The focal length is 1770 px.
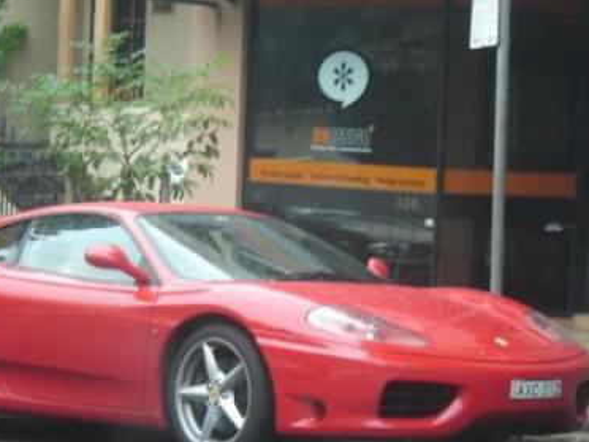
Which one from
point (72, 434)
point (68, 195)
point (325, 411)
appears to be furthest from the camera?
point (68, 195)

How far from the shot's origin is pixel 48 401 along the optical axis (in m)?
9.63

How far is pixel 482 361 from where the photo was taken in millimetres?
8534

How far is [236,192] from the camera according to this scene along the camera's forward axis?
15.3 metres

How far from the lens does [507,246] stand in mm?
14616

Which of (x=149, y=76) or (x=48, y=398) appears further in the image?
(x=149, y=76)

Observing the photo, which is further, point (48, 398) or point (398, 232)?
point (398, 232)

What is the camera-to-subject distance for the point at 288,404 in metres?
8.62

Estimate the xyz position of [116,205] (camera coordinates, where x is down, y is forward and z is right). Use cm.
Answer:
(-9, 1003, -101)

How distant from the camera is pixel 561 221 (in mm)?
14591

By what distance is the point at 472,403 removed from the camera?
846cm

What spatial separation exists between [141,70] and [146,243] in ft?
15.1

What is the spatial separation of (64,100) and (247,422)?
562 centimetres

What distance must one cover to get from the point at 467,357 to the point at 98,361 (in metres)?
2.05

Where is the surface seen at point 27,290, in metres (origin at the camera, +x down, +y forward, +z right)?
(0.39, 9.75, -1.48)

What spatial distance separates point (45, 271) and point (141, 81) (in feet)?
12.9

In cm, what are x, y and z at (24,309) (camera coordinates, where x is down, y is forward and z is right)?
(49, 970, -149)

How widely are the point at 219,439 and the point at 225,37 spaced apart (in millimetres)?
6932

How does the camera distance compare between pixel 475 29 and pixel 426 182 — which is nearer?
pixel 475 29

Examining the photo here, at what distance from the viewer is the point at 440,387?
27.9 feet

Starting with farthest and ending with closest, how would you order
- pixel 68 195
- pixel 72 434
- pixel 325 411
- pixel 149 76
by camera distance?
pixel 68 195
pixel 149 76
pixel 72 434
pixel 325 411

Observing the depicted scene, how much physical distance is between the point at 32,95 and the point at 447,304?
17.9 ft

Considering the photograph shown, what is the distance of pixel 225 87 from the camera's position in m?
14.9
